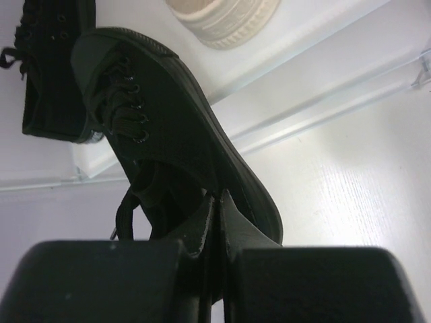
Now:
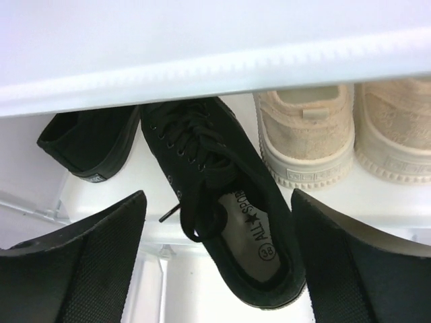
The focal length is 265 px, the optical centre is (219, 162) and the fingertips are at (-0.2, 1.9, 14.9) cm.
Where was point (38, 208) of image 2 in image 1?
[63, 179]
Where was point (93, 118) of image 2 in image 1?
[47, 84]
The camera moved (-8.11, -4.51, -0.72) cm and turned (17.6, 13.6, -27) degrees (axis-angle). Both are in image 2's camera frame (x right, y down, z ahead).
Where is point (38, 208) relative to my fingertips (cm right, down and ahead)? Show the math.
In image 1: (63, 179)
Lens distortion: small
With the camera's turn undone = (63, 179) rotated by (-17.6, -13.6, 27) degrees = (-50, 164)
Shift in x = -50 - 38 = -88 px
Pixels from centre = -50 - 219 = -269 px
Depth = (focal length * move right - pixels from centre * move ahead) / shift = (265 * (-8.11) - (-269) * (-0.72)) / (-88) = (-2149.15 - 193.68) / (-88) = -2342.83 / (-88) = 26.6 cm
Right of the camera ≈ -18.4 cm
Down from the camera ≈ 4.7 cm
Offset = (right, down, depth) - fingertips = (-18.4, 4.7, 26.6) - (-0.2, 1.9, 14.9) = (-18.2, 2.8, 11.7) cm
Between the fingers? no
